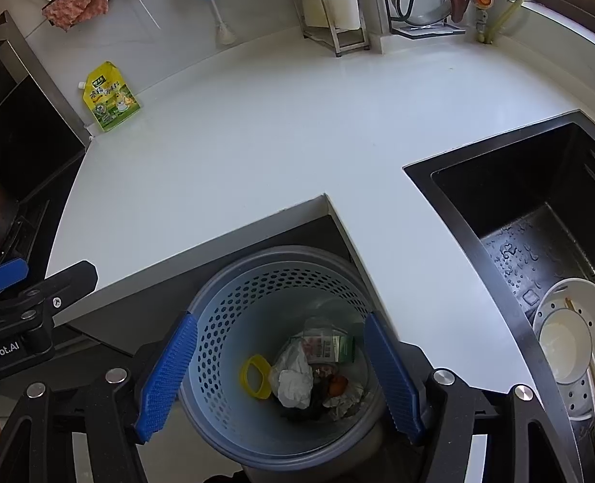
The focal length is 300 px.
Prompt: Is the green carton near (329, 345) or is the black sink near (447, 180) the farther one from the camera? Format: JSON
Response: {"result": "green carton"}

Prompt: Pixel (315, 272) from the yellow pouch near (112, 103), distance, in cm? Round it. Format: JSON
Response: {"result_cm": 70}

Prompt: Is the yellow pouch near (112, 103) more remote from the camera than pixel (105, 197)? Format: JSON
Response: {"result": true}

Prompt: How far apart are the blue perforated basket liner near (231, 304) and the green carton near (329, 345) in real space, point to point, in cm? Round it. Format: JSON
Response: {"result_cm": 22}

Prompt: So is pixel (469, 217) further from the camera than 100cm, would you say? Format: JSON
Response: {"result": false}

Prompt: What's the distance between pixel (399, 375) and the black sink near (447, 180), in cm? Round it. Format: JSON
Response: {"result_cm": 31}

